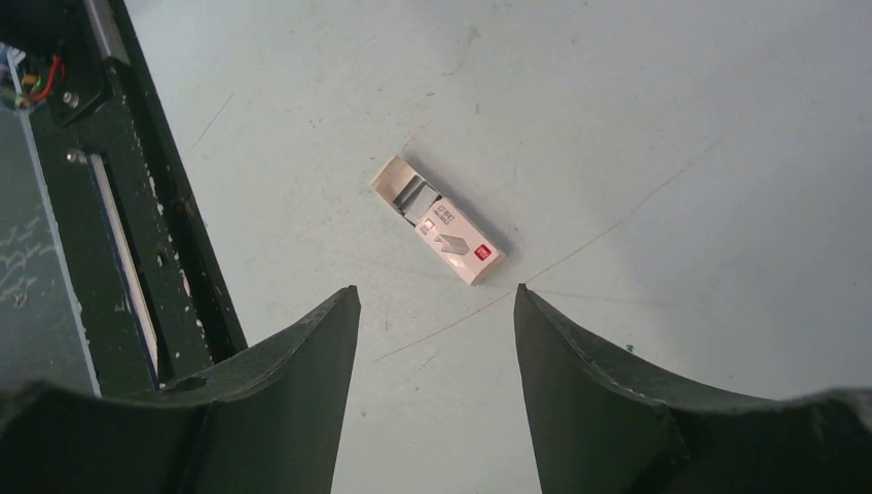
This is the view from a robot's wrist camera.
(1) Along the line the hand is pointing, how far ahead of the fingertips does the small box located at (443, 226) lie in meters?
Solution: 0.110 metres
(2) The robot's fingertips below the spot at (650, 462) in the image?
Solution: no
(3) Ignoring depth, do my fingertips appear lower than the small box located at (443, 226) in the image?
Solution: yes
